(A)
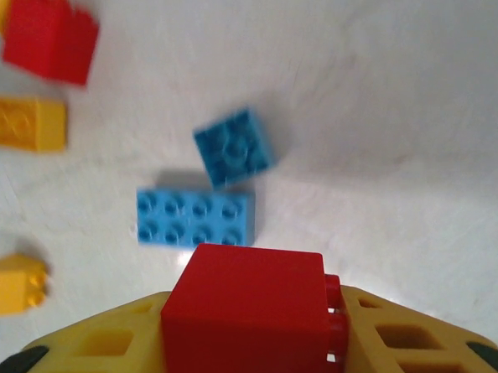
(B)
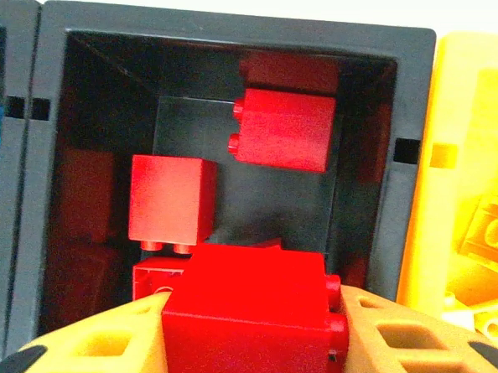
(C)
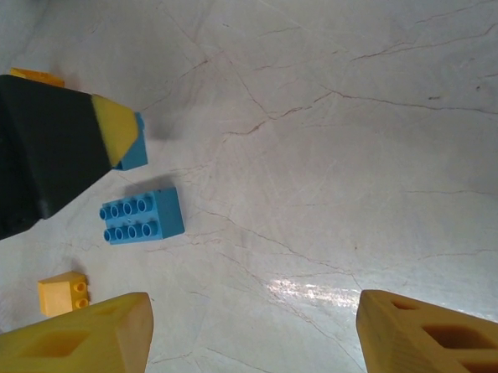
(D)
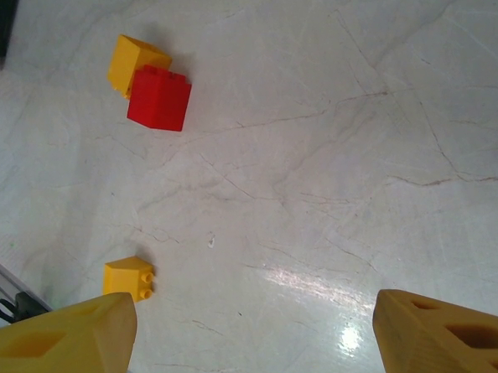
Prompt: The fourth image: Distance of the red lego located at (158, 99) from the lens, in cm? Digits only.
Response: 23.9

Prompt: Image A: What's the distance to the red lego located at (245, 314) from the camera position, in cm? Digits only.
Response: 7.1

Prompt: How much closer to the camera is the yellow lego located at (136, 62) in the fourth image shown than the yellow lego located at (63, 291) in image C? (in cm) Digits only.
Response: 5.0

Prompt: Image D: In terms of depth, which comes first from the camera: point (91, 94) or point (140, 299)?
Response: point (140, 299)

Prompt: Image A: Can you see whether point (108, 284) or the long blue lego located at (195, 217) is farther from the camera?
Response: point (108, 284)

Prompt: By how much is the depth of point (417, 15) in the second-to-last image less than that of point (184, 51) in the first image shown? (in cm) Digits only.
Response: 5.6

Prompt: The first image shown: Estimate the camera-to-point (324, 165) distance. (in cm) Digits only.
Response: 17.3

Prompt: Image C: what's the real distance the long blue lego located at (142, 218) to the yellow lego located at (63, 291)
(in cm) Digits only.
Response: 14.9

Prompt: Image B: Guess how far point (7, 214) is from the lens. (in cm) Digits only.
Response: 10.7

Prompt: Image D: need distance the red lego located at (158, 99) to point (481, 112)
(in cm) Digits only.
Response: 19.7

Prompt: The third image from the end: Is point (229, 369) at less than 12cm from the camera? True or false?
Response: true

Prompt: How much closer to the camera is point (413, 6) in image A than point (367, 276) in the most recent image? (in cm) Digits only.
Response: 3.4

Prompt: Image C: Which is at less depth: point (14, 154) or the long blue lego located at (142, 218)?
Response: point (14, 154)

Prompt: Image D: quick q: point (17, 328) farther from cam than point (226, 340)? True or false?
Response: false

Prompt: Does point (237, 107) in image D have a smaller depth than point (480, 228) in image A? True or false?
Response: false

